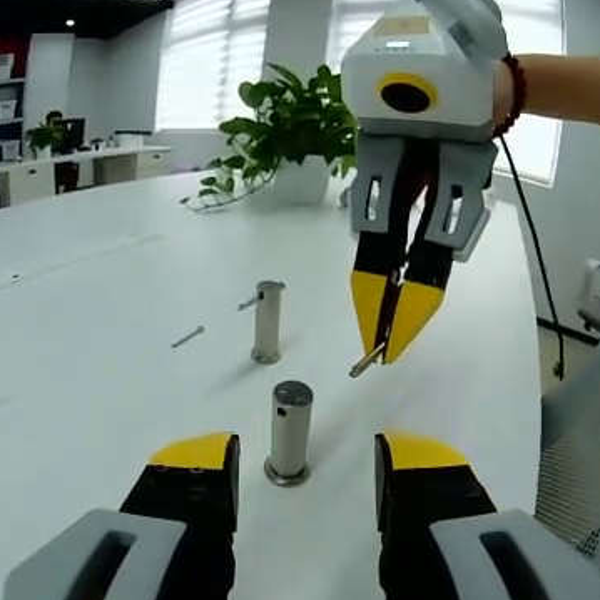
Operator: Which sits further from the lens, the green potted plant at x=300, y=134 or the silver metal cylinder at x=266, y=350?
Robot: the green potted plant
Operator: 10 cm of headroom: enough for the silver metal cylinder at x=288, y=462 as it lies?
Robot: yes
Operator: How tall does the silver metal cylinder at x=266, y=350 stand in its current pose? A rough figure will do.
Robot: 6 cm
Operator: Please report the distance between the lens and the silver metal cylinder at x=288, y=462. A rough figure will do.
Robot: 17 cm
